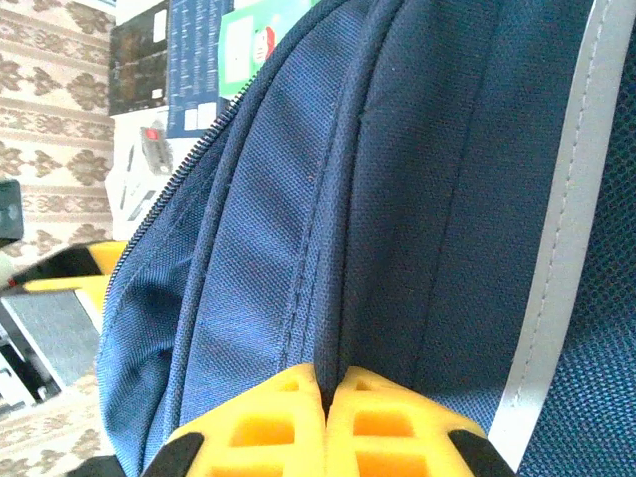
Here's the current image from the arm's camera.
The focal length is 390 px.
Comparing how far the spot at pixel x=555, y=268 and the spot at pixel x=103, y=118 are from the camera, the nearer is the spot at pixel x=555, y=268.
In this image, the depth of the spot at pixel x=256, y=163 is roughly 10.7 centimetres.
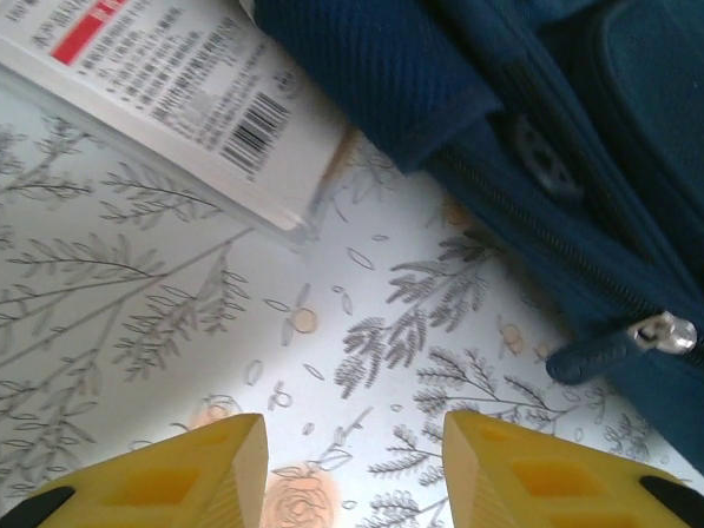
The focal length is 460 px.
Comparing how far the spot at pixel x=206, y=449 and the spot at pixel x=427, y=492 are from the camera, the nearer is the spot at pixel x=206, y=449.
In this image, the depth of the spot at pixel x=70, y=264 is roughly 13.8 centimetres.
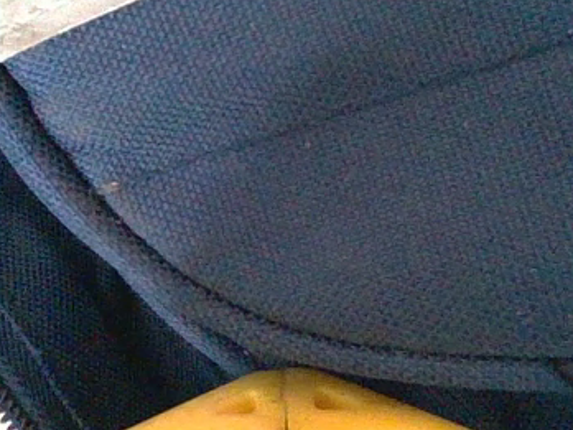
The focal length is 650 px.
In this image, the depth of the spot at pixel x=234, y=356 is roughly 8.7 centimetres.
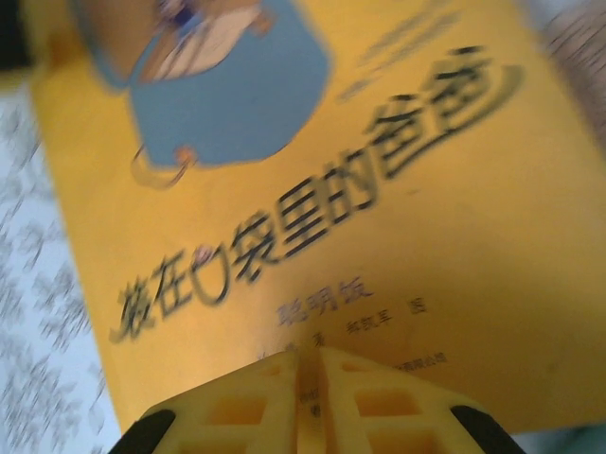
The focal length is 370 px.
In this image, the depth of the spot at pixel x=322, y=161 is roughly 10.2 centimetres.
